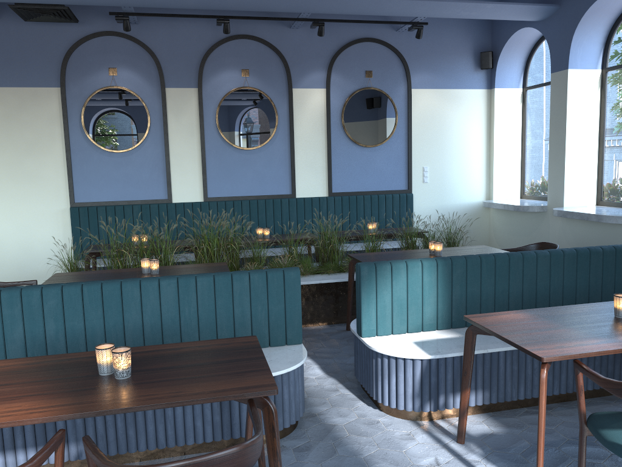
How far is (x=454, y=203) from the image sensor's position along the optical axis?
829 cm

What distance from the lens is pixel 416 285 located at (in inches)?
144

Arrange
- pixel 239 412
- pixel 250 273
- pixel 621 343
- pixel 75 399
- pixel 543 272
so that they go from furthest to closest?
pixel 543 272
pixel 250 273
pixel 239 412
pixel 621 343
pixel 75 399

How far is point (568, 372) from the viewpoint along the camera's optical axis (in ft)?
11.6

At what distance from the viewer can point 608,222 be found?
18.6 ft

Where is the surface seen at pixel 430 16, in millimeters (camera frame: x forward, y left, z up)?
(6645, -1472, 2671)

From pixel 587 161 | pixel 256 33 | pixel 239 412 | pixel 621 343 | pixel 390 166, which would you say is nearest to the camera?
pixel 621 343

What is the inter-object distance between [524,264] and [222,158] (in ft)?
15.5

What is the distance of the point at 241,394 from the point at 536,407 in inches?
92.2

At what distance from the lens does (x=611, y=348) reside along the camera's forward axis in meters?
2.43

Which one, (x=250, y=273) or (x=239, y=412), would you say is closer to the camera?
(x=239, y=412)

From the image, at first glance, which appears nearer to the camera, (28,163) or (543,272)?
(543,272)

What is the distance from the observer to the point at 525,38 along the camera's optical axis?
25.3 feet

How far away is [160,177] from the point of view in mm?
7288

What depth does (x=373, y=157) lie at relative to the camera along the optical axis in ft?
26.0

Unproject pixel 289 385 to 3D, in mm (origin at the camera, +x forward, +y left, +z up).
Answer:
(3179, 127, -894)

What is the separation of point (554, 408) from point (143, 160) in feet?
18.8

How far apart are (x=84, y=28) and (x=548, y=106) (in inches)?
252

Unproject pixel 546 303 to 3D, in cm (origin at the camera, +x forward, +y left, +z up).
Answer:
(389, -171, -51)

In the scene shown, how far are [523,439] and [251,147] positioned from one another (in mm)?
5396

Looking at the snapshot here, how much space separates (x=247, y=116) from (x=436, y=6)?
9.18 feet

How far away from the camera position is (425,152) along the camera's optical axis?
8.10 metres

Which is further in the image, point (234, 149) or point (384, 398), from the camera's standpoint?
point (234, 149)
